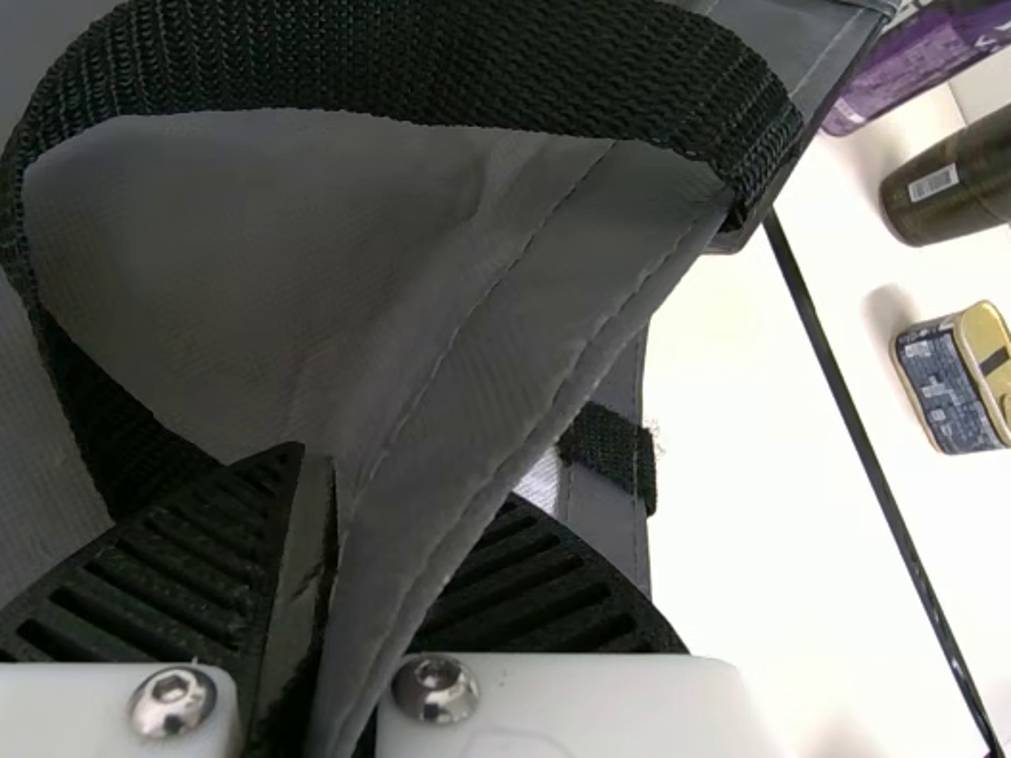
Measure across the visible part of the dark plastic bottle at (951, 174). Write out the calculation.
Actual span ≈ 6.5 cm
Opposite edges: (942, 140), (968, 232)
Apparent span = √((968 - 942)² + (232 - 140)²) = 96 px
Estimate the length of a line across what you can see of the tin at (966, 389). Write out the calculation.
Actual span ≈ 9.0 cm
Opposite edges: (941, 317), (987, 450)
Apparent span = √((987 - 941)² + (450 - 317)²) = 141 px
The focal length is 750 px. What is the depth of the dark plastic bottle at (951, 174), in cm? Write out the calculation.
Distance from the camera = focal length × actual span / apparent span = 750 × 6.5 / 96 = 50.8 cm
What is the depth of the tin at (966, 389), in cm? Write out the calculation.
Distance from the camera = focal length × actual span / apparent span = 750 × 9.0 / 141 = 47.9 cm
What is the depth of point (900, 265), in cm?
53.1
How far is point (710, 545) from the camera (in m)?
0.40
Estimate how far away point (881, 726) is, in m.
0.42
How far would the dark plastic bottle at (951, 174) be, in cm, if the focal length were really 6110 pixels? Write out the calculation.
Distance from the camera = focal length × actual span / apparent span = 6110 × 6.5 / 96 = 413.7 cm
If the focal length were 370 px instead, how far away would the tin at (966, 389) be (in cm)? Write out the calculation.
Distance from the camera = focal length × actual span / apparent span = 370 × 9.0 / 141 = 23.6 cm
